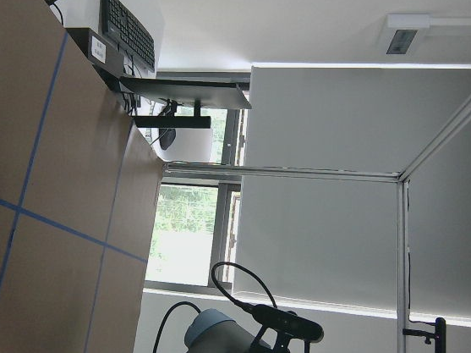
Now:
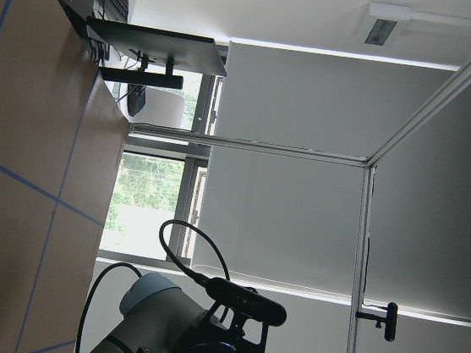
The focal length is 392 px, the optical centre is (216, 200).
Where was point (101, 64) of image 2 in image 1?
[134, 113]
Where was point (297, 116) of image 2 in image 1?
[325, 132]
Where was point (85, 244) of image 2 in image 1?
[132, 281]
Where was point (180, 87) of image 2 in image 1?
[208, 126]
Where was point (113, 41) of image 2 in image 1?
[144, 93]
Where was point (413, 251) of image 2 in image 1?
[460, 259]
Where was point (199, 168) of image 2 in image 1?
[233, 193]
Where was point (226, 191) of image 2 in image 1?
[261, 213]
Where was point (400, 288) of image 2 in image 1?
[447, 299]
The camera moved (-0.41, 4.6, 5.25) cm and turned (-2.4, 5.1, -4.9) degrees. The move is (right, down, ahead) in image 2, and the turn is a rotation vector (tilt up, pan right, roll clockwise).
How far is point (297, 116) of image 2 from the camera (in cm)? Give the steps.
In image 1: (325, 132)
Lens distortion: small
Corrected for the turn = (325, 132) rotated by (2.4, -5.1, 4.9) degrees = (295, 125)
Parallax in y = 125 - 116 = 9 px, too small to triangulate
Estimated depth ≈ 262.8 cm
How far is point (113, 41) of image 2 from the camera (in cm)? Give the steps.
In image 1: (144, 93)
Lens distortion: small
Corrected for the turn = (144, 93) rotated by (2.4, -5.1, 4.9) degrees = (117, 65)
Parallax in y = 65 - 41 = 24 px
Pixels from centre = 65 - 200 = -135 px
Depth = (focal length × move down - pixels from centre × move ahead) / parallax = (392 × 4.6 - (-135) × 5.25) / 24 = (1803.2 - (-708.75)) / 24 = 2511.95 / 24 = 104.7 cm
